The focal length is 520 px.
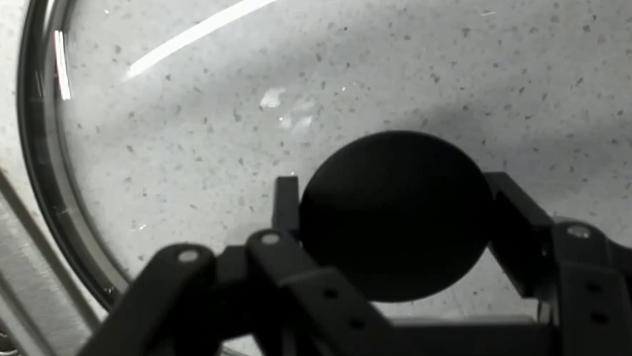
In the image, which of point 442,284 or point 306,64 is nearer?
point 442,284

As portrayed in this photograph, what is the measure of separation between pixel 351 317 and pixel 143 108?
152mm

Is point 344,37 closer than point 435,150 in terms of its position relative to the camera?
No

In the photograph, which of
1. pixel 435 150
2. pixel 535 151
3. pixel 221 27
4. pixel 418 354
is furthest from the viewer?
pixel 535 151

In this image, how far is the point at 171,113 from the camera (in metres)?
0.211

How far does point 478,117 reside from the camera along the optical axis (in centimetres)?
21.3

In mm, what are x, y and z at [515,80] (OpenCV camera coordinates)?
(78, -39, 207)

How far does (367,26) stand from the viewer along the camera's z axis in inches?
7.74

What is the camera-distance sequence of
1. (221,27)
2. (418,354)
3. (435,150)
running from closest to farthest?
(418,354), (435,150), (221,27)

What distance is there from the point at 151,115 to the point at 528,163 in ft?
0.520

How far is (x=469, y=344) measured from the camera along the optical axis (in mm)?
92

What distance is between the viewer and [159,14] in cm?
19.3

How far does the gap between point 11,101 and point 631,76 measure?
249mm

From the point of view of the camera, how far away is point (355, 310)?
9.1cm

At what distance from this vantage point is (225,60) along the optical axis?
0.661 feet

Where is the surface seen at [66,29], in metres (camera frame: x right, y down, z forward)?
(-0.096, -0.057, 0.194)

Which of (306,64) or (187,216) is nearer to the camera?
(306,64)

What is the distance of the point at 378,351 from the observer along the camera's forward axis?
0.081m

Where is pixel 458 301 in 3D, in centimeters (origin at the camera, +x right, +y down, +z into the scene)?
(6.7, 5.8, 25.3)

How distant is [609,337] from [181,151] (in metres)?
0.172

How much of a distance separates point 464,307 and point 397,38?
0.133 metres

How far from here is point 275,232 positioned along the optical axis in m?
0.128

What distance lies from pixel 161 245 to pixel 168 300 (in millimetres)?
143
